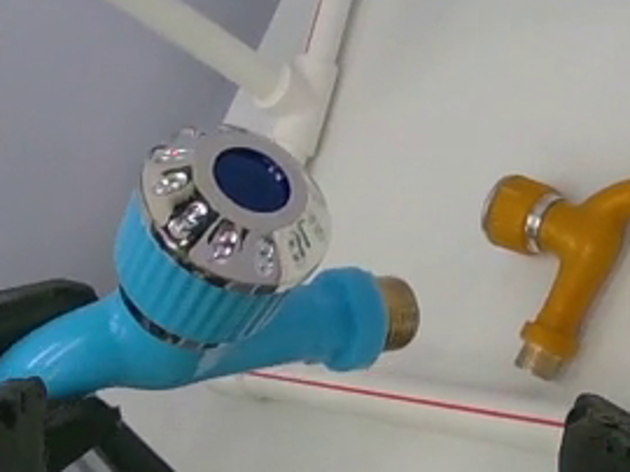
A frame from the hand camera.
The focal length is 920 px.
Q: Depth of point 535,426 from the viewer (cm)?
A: 42.0 cm.
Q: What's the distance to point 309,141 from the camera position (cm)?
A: 63.7 cm.
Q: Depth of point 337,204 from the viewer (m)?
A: 0.608 m.
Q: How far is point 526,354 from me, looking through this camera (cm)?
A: 43.7 cm.
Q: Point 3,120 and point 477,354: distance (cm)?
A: 42.6 cm.
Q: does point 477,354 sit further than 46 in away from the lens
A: No.
